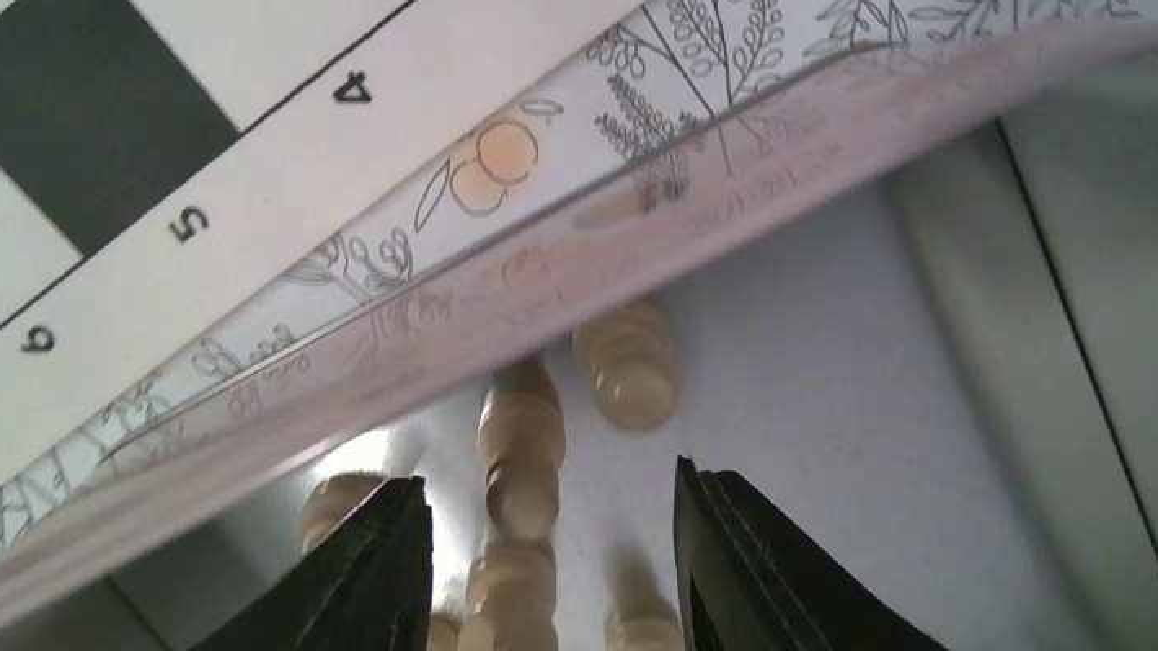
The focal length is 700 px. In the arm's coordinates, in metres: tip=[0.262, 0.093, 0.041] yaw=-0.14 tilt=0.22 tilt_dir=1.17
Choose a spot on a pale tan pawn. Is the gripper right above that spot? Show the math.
Pale tan pawn: at (519, 423)
Spot straight below the gripper: (565, 481)
Error right in the picture ≈ -0.007 m
Error up in the picture ≈ 0.005 m
Picture right, in the arm's axes = (cos(yaw), sin(yaw)) = (cos(-0.14), sin(-0.14)) = (0.990, -0.140)
Picture up, in the arm's axes = (-sin(yaw), cos(yaw)) = (0.140, 0.990)
Move = error right × picture right + error up × picture up = -0.007 × (0.990, -0.140) + 0.005 × (0.140, 0.990) = (-0.006, 0.006) m
Target = tip + move = (0.262, 0.093) + (-0.006, 0.006) = (0.256, 0.099) m
Distance to move = √((-0.006)² + 0.006²) = 0.008 m
Lined up (within 0.02 m)? 0.008 < 0.02, so yes
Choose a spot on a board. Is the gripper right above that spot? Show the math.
Board: at (178, 48)
Spot straight below the gripper: (565, 481)
Error right in the picture ≈ -0.061 m
Error up in the picture ≈ 0.065 m
Picture right, in the arm's axes = (cos(yaw), sin(yaw)) = (cos(-0.14), sin(-0.14)) = (0.990, -0.140)
Picture up, in the arm's axes = (-sin(yaw), cos(yaw)) = (0.140, 0.990)
Move = error right × picture right + error up × picture up = -0.061 × (0.990, -0.140) + 0.065 × (0.140, 0.990) = (-0.051, 0.073) m
Target = tip + move = (0.262, 0.093) + (-0.051, 0.073) = (0.211, 0.166) m
Distance to move = √((-0.051)² + 0.073²) = 0.089 m
Lined up (within 0.02 m)? 0.089 ≥ 0.02, so no
